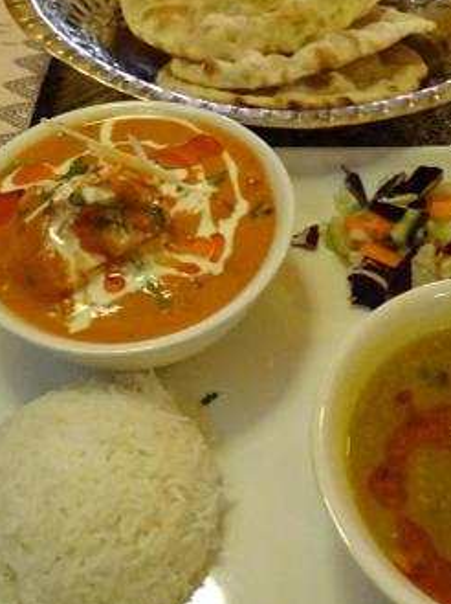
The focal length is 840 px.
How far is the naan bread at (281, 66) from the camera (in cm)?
43.1
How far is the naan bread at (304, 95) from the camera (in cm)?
42.9
